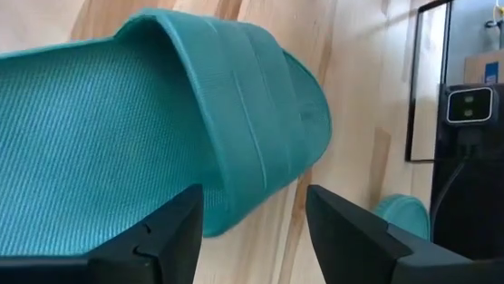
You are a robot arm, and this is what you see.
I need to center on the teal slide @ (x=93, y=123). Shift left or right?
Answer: Should be left.
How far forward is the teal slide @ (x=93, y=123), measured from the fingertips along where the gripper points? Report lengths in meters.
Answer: Roughly 0.038 meters.
